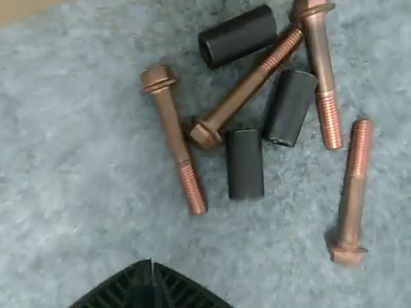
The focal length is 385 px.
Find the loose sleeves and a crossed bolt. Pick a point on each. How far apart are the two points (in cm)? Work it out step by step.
Loose sleeves: pixel (245, 162), depth ≈ 18.9 cm
Crossed bolt: pixel (246, 91), depth ≈ 18.9 cm
Difference in the image plane ≈ 3.5 cm
Depth difference = 18.9 - 18.9 = 0.0 cm
Straight-line distance = √(difference in the image plane² + depth difference²) = √(3.5² + 0.0²) = 3.5 cm
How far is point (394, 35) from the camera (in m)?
0.201
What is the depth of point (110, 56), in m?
0.192
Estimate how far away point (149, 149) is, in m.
0.200
